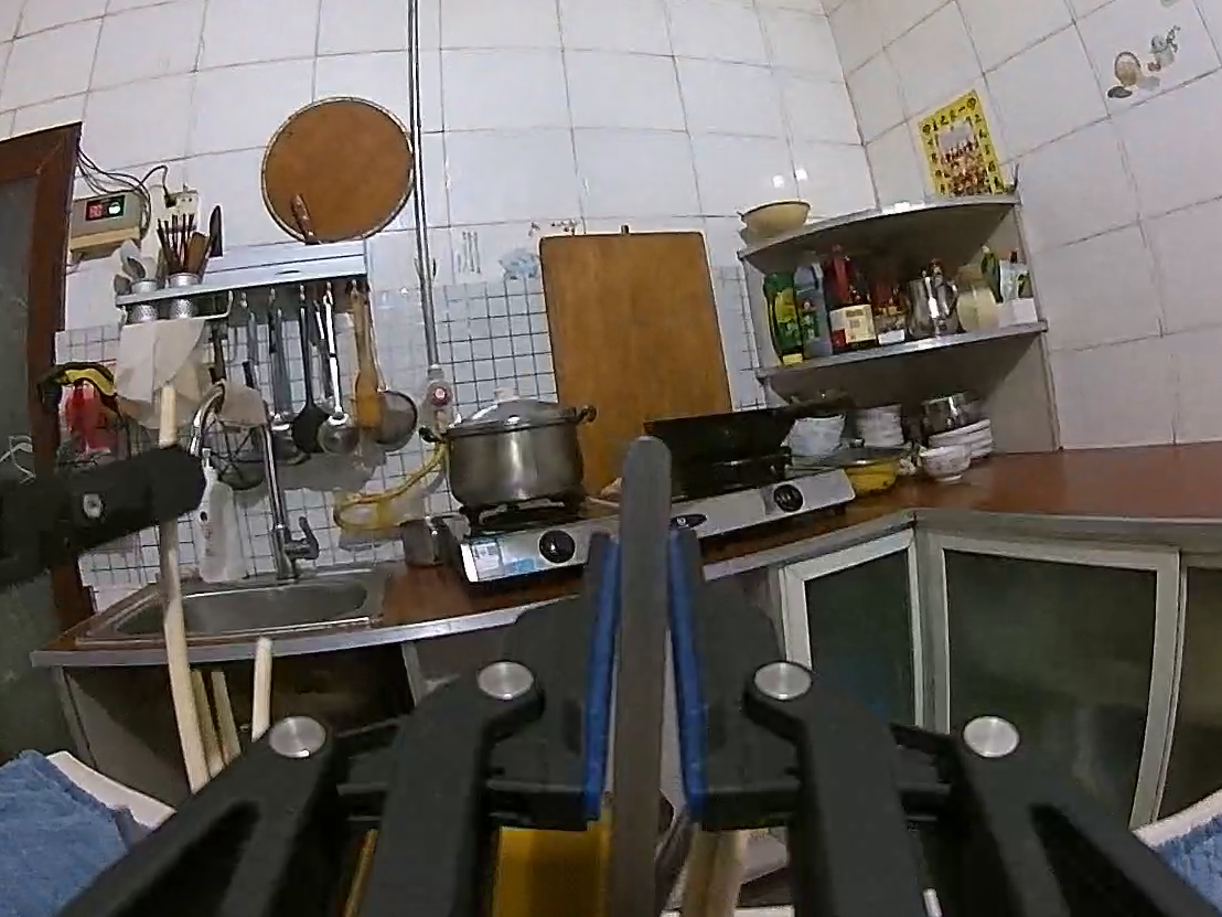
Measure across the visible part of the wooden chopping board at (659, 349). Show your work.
True span ~ 42.8 cm
Edge pixels: (553, 367), (720, 340)
Span in pixels = sqrt((720 - 553)**2 + (367 - 340)**2) = 169 px
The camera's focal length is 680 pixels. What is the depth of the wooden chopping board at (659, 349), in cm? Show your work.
Depth = focal length * true span / span in pixels = 680 * 42.8 / 169 = 172.2 cm
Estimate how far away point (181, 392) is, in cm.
114.6
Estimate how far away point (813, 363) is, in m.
1.616
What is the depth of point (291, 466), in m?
1.281
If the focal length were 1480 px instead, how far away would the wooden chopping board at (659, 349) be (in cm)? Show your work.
Depth = focal length * true span / span in pixels = 1480 * 42.8 / 169 = 374.8 cm
